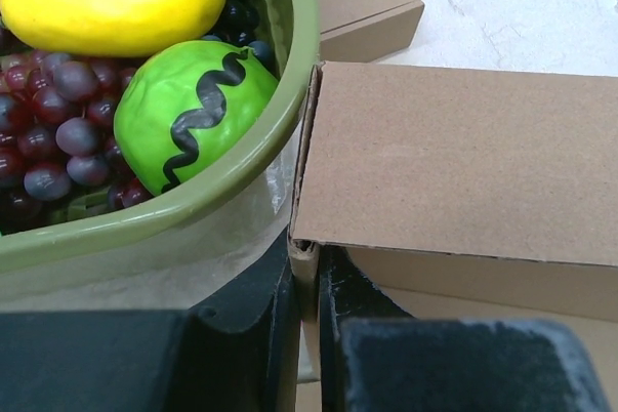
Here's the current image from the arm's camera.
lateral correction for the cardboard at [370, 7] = right
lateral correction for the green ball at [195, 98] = left
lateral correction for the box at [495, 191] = right
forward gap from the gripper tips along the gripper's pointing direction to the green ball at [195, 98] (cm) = 5
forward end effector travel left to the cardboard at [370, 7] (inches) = 8
